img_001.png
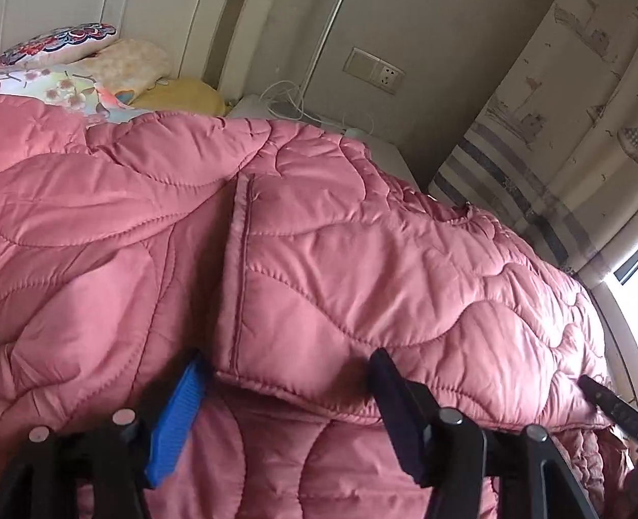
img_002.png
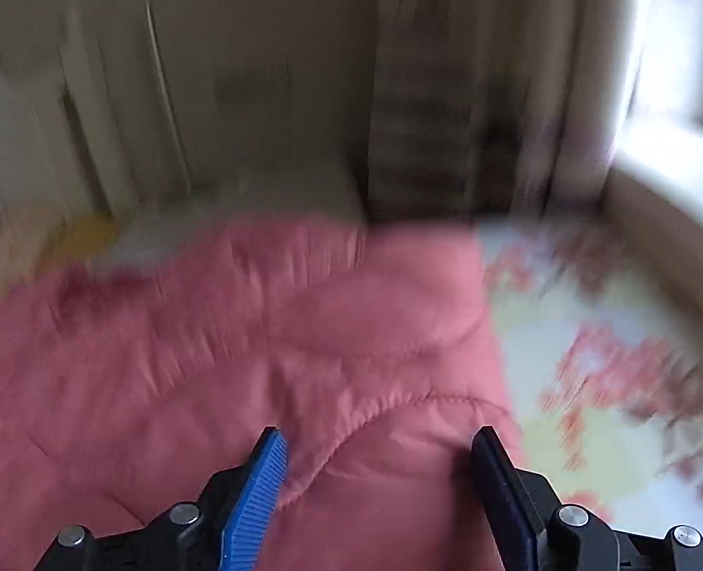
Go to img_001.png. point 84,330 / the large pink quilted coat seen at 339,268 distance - 10 cm
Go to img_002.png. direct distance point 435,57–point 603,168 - 38 cm
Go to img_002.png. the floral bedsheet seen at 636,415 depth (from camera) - 17 cm
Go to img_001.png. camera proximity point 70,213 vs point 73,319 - point 73,319
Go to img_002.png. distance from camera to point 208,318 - 20 cm
